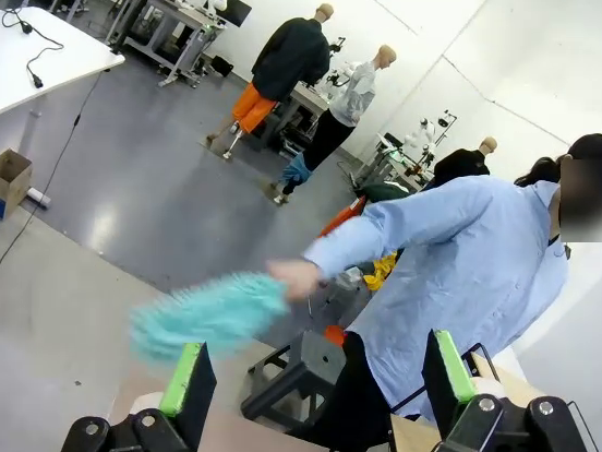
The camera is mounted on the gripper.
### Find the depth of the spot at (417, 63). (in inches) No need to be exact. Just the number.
224

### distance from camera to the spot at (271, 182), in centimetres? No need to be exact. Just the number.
385

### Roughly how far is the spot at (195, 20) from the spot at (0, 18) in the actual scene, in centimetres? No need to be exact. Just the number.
310

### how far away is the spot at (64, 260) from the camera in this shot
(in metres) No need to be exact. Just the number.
1.66

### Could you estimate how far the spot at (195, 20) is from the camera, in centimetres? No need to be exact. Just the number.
386

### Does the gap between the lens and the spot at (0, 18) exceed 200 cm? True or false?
False

